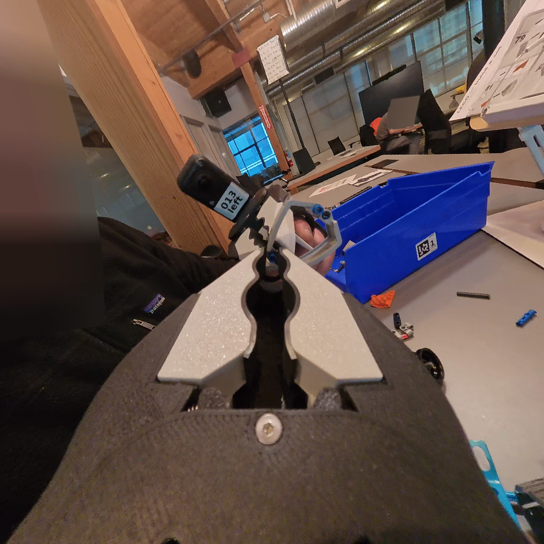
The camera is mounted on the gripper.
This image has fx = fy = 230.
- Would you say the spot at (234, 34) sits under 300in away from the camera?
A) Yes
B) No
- A
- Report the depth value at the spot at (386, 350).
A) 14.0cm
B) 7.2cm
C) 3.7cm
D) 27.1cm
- B
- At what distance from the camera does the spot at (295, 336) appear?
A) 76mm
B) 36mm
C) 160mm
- A
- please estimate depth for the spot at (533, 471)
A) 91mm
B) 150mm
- B
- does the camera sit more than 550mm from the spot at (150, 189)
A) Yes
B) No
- A
